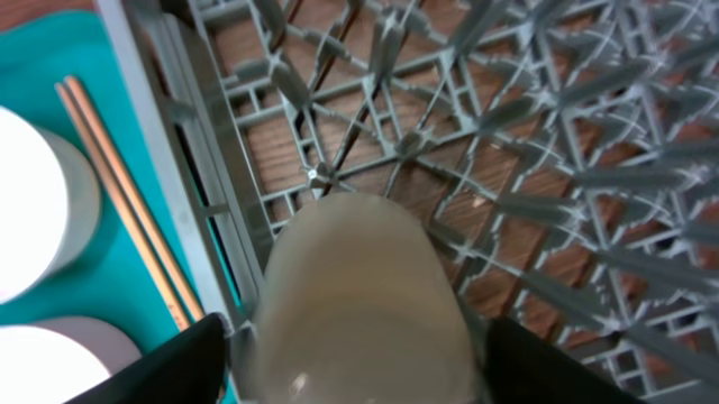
Input: Which object lies further away from the lens, the small white cup at pixel (358, 302) or the surface at (629, 340)? Answer in a sentence.
Output: Between the small white cup at pixel (358, 302) and the surface at (629, 340), the object deeper in the scene is the surface at (629, 340).
Input: Which is further off, the surface at (30, 264) or the surface at (315, 338)? Answer in a sentence.
Output: As for the surface at (30, 264) and the surface at (315, 338), the farther away is the surface at (30, 264).
Input: is the surface at (451, 182) closer than 20 cm to the camera
Output: No
Input: Estimate depth: the surface at (690, 262). Answer in a sentence.
Output: The z-distance from the camera to the surface at (690, 262) is 23.8 cm.
Input: In this image, which is closer: the surface at (427, 363) or the surface at (173, 156)? Answer in a sentence.
Output: Of the surface at (427, 363) and the surface at (173, 156), the camera is closer to the surface at (427, 363).
Input: How far do you reckon the small white cup at pixel (358, 302) is from the surface at (451, 182)? Answer in a sentence.
Output: In the real scene, the small white cup at pixel (358, 302) and the surface at (451, 182) are separated by 18.0 cm, point to point.
